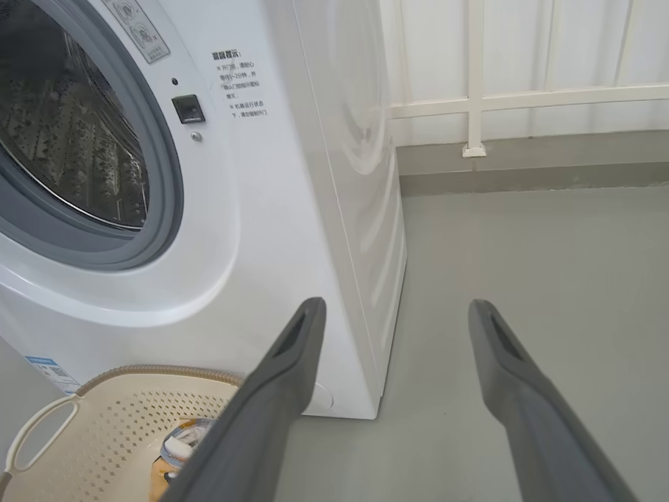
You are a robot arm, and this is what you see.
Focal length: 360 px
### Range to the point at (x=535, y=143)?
99.3 centimetres

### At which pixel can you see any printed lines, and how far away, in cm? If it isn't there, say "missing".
(x=238, y=85), 26.2 centimetres

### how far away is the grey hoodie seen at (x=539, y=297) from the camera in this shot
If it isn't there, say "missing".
missing

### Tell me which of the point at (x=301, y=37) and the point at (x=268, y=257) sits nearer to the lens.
The point at (x=301, y=37)

